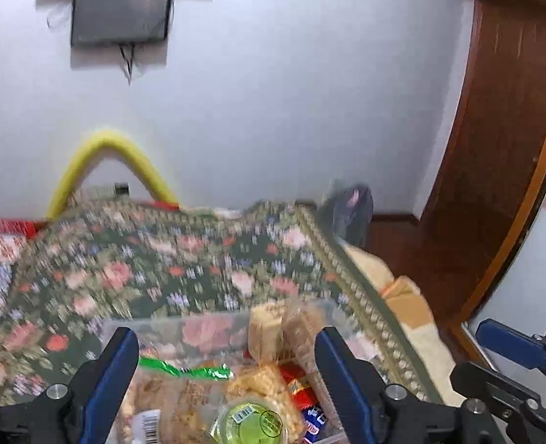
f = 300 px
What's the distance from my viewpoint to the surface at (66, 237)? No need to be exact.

0.46 m

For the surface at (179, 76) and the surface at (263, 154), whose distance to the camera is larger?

the surface at (263, 154)

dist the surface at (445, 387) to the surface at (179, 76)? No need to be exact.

1.35 m

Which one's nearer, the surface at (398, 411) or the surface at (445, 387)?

the surface at (398, 411)

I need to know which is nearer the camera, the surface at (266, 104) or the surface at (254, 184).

the surface at (266, 104)

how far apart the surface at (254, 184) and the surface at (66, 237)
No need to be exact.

1.18 m

